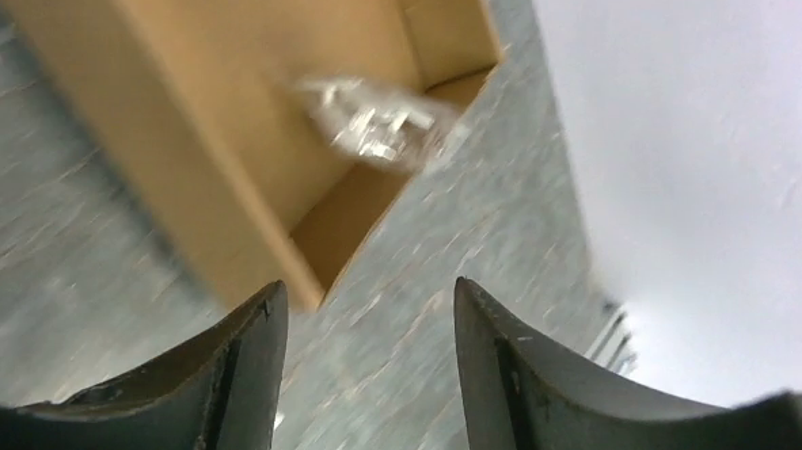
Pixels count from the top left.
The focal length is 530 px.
- sideways offset the box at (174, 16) vs gripper
Answer in inches. Digits only. Count right as positive.
= -3.6
- Along the gripper's pointing direction, would the box lie beyond a 3 inches advance? Answer yes or no.
= Yes
